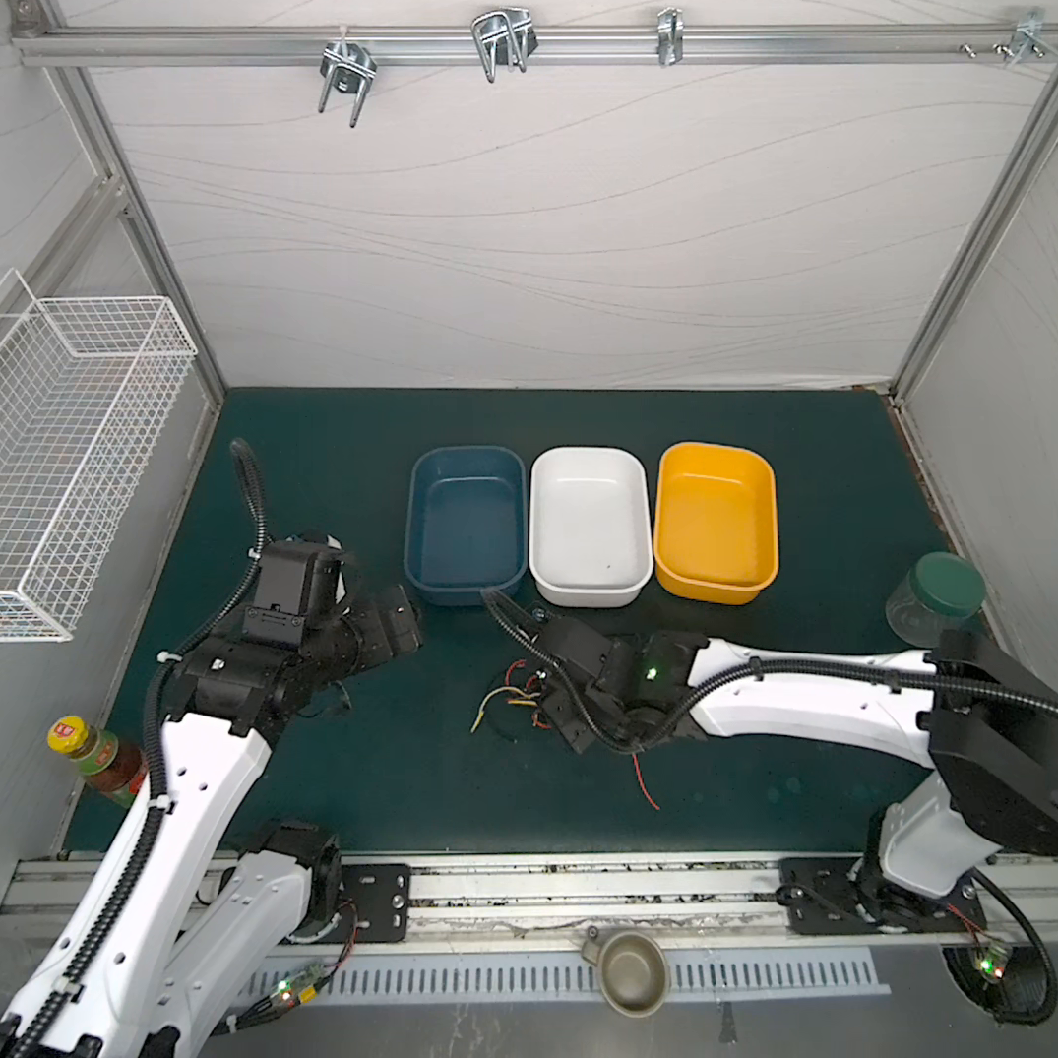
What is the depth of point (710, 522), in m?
1.065
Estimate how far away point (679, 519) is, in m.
1.058
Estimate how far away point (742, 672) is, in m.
0.543
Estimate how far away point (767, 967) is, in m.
0.719
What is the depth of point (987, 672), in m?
0.462
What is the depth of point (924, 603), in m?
0.877
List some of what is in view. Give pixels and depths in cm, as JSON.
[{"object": "grey round cup", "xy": [634, 976], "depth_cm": 70.4}, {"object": "green lid glass jar", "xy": [934, 599], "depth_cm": 86.7}]
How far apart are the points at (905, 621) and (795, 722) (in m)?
0.549
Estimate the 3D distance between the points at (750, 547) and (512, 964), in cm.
59.2
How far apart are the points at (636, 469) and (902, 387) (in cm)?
54.6
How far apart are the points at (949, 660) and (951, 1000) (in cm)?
47.3
